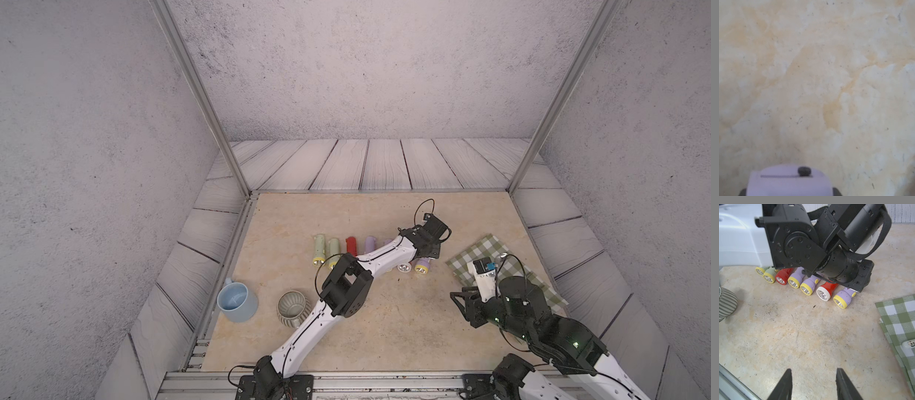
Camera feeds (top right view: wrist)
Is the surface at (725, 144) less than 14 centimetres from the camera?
Yes
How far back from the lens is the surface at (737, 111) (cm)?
10.4 centimetres
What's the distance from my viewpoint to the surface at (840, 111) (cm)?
13.0 centimetres
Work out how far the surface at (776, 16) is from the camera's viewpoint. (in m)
0.121 metres
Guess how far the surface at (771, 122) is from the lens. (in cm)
11.1 centimetres
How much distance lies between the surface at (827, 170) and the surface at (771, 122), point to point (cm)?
4.6 centimetres
